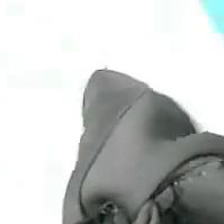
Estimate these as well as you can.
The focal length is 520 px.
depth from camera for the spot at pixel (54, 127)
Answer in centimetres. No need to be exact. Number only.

30

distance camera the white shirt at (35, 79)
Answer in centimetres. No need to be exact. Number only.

31

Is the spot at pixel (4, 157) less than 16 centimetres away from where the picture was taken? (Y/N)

N

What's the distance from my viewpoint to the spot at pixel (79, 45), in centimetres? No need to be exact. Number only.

32

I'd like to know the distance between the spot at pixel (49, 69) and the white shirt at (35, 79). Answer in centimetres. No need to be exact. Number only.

1

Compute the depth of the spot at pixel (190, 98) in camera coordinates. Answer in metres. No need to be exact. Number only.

0.32

